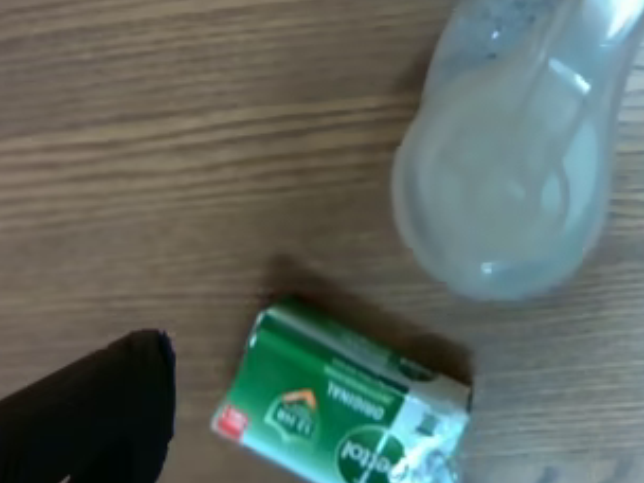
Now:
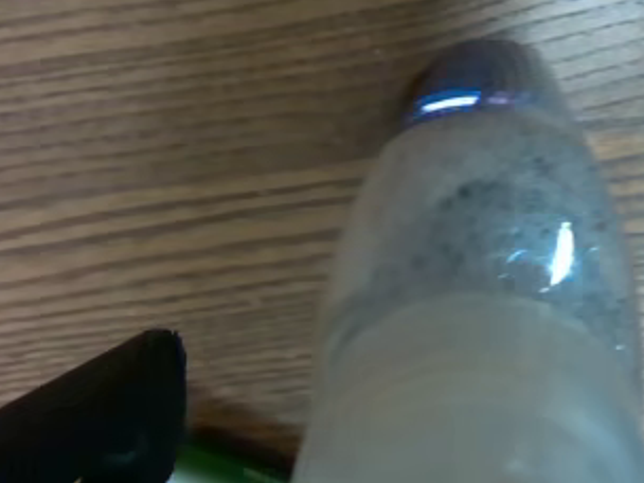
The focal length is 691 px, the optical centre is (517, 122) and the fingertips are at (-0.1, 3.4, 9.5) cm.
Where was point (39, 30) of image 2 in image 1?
out of view
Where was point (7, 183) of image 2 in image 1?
[178, 97]
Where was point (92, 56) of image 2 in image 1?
[247, 8]
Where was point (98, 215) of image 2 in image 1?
[237, 122]
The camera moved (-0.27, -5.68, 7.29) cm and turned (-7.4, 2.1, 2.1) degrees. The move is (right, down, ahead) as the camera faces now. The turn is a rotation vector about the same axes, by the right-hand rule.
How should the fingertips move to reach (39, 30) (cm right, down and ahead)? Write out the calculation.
Same point in image 1: out of view, so can't triangulate
Depth ≈ 18.3 cm
Right of the camera ≈ -12.8 cm
Down from the camera ≈ -2.5 cm
Offset = (right, down, depth) - fingertips = (-12.8, -2.5, 18.3) - (-0.1, 3.4, 9.5) = (-12.7, -5.9, 8.8) cm
If I closed now, would that point be between the fingertips? no
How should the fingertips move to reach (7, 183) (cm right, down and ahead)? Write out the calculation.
Same point in image 1: (178, 97)
Lens distortion: small
Corrected for the turn = (178, 97) rotated by (7.4, -2.1, -2.1) degrees = (139, 19)
Disparity in y = 19 - 183 = -164 px
Pixels from centre = 19 - 122 = -103 px
Depth = (focal length * move down - pixels from centre * move ahead) / disparity = (691 * (-5.68) - (-103) * 7.29) / (-164) = (-3924.88 - (-750.87)) / (-164) = -3174.01 / (-164) = 19.4 cm
Right of the camera ≈ -14.5 cm
Down from the camera ≈ 1.7 cm
Offset = (right, down, depth) - fingertips = (-14.5, 1.7, 19.4) - (-0.1, 3.4, 9.5) = (-14.4, -1.7, 9.9) cm
If I closed now, would that point be between the fingertips? no
